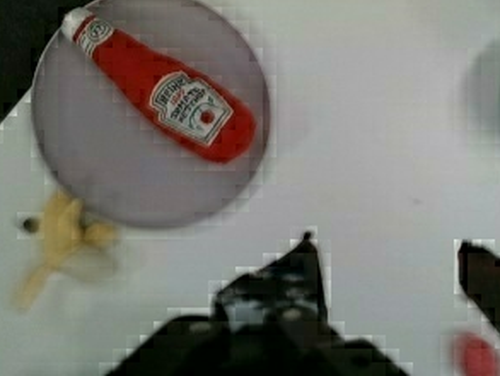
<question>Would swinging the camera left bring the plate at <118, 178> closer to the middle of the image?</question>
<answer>yes</answer>
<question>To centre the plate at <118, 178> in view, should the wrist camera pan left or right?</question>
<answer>left</answer>
